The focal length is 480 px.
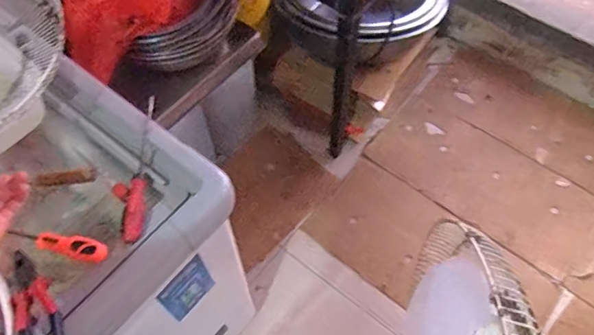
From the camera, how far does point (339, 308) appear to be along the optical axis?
4.539ft

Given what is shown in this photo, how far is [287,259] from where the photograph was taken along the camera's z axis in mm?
1465

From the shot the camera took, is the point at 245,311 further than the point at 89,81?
Yes

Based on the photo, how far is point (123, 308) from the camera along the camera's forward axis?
2.295 ft

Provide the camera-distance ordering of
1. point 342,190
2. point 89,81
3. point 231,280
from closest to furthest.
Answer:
point 89,81 → point 231,280 → point 342,190

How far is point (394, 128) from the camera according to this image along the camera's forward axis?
5.608 feet

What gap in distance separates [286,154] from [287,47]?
384 millimetres

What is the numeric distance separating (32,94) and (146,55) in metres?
0.536

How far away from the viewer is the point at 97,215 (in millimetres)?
741

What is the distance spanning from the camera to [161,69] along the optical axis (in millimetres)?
1228

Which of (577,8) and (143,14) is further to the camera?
(577,8)

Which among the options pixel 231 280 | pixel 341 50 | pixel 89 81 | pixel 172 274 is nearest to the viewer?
pixel 172 274

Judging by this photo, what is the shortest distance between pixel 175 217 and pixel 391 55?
42.96 inches

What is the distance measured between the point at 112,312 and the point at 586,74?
1732 millimetres

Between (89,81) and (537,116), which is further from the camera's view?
(537,116)

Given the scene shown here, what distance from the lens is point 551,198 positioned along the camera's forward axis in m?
1.561

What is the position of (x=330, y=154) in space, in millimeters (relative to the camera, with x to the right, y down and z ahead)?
(115, -44, 1661)

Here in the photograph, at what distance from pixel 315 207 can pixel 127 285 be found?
0.938 m

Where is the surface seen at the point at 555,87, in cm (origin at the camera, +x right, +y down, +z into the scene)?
(96.0, -29.7, 177.8)

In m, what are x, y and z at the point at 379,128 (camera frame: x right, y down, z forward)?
(0.295, -0.141, 1.706)

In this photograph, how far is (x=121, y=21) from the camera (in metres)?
1.136

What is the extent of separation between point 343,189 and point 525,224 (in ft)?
1.937

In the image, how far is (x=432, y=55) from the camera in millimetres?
1904
